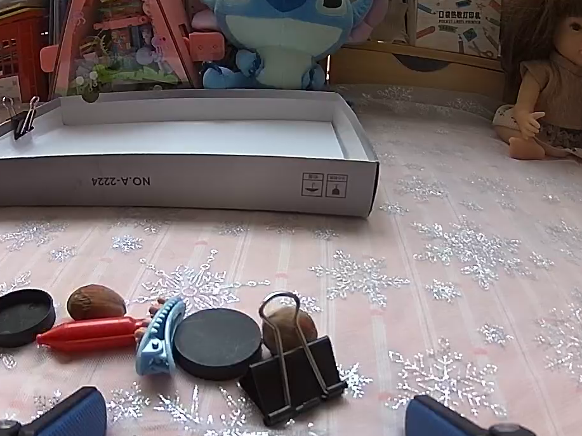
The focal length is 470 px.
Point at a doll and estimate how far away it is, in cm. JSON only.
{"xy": [567, 46], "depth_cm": 39.5}
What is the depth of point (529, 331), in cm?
19.4
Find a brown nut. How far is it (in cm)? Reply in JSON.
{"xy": [94, 301], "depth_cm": 18.1}
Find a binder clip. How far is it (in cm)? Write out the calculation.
Pixel: (288, 384)
Edge pixels: (244, 374), (322, 336)
Size in the image = √((322 - 244)² + (374 - 336)²) = 87 px
Real size ≈ 3.1 cm
Distance = focal length × real size / size in the image = 470 × 3.1 / 87 = 16.7 cm
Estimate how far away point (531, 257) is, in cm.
25.1
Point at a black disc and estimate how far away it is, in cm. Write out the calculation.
Pixel: (218, 343)
Edge pixels: (173, 344), (260, 344)
Size in the image = 260 - 173 = 87 px
Real size ≈ 3.2 cm
Distance = focal length × real size / size in the image = 470 × 3.2 / 87 = 17.3 cm
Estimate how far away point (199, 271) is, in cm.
22.7
